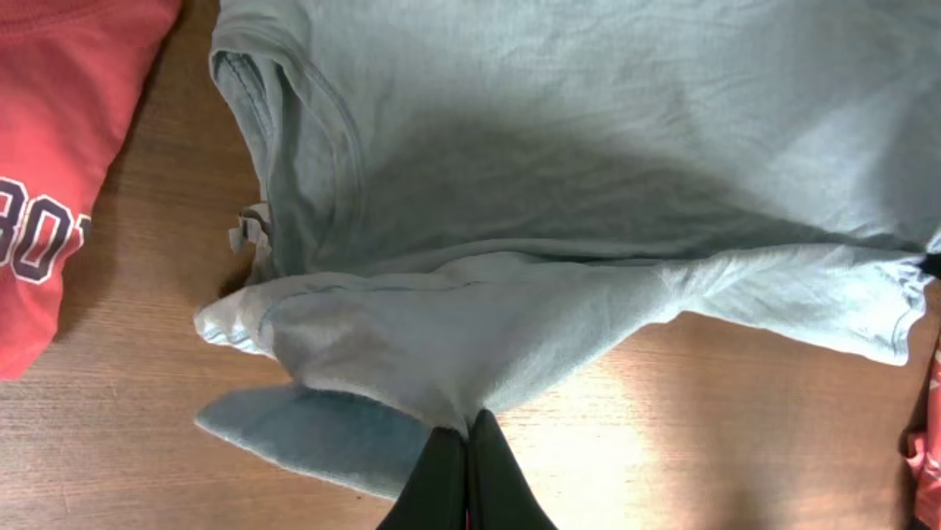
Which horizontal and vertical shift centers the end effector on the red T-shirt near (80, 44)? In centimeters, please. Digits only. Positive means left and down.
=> (18.5, -6.8)
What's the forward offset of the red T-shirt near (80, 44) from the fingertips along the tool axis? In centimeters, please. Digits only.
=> 17.6
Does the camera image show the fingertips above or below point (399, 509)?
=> above
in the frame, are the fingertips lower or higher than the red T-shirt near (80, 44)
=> lower
